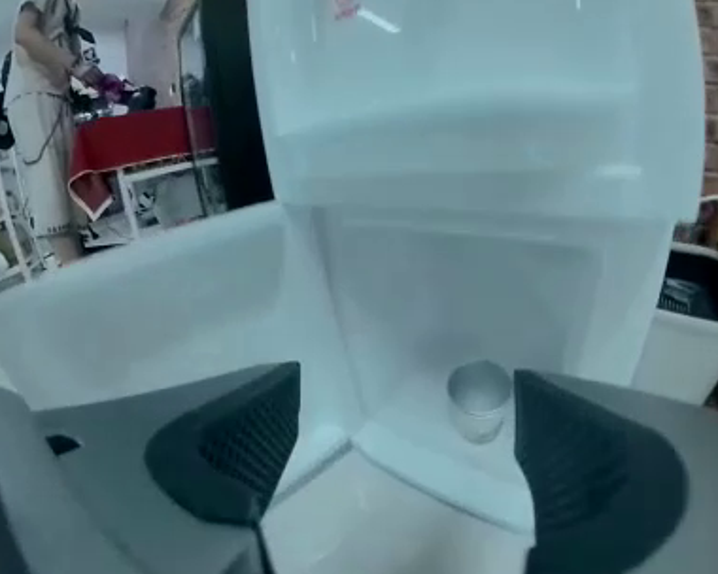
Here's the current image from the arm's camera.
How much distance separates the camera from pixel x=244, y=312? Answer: 256 mm
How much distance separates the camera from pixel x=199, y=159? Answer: 926 mm
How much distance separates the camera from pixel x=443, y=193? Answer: 132 mm
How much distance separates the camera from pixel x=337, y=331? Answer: 324 mm
